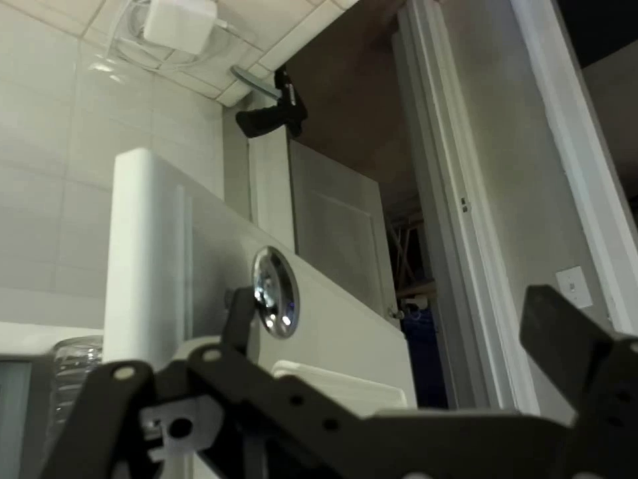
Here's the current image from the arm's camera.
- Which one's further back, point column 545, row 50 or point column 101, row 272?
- Point column 545, row 50.
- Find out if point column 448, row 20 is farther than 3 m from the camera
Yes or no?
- No.
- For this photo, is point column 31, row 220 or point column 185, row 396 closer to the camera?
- Point column 185, row 396.
